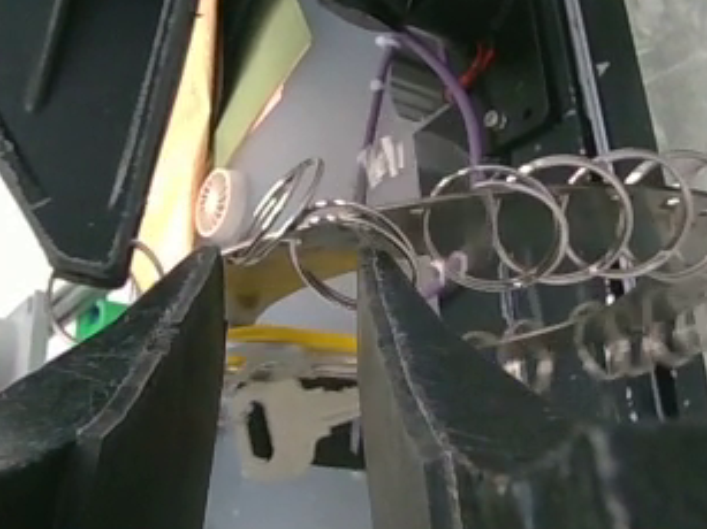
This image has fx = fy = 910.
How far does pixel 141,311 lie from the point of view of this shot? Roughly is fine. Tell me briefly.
It's about 11 cm away.
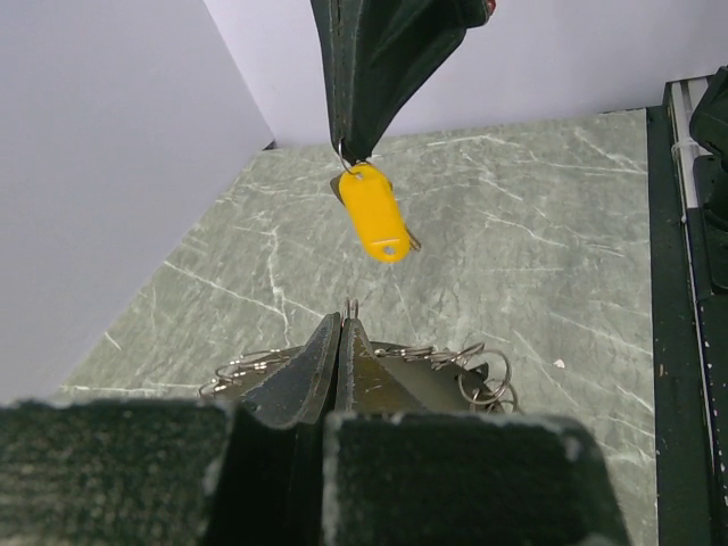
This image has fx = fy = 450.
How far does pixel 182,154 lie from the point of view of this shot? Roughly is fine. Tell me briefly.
It's about 78 cm away.
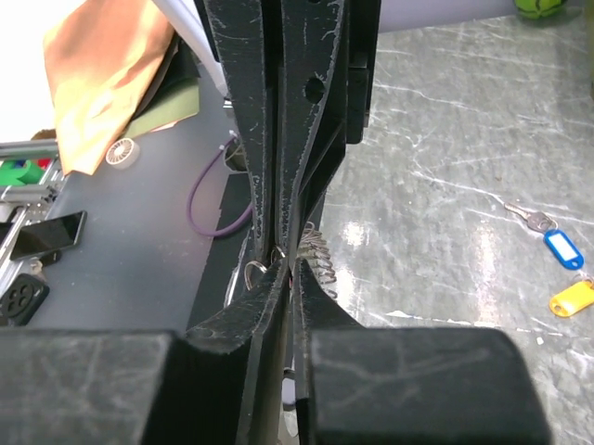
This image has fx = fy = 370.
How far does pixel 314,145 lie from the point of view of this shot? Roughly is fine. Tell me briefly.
It's about 16 cm away.
